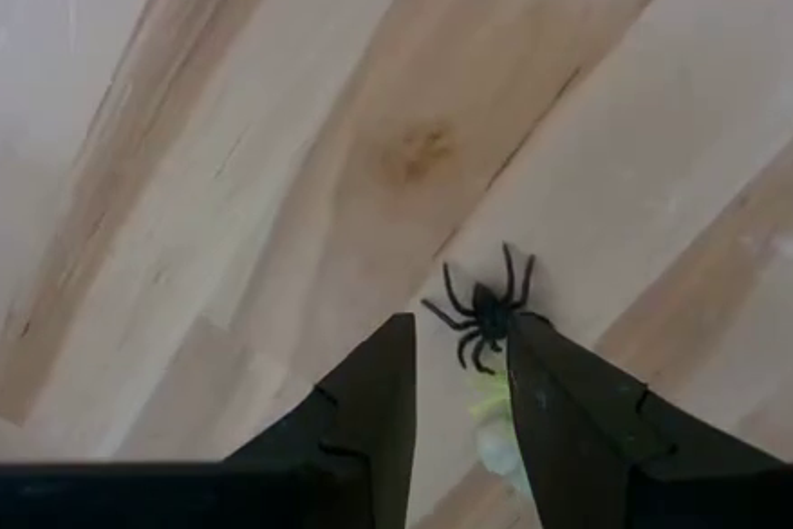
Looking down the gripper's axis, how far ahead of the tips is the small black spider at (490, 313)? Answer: 34 millimeters
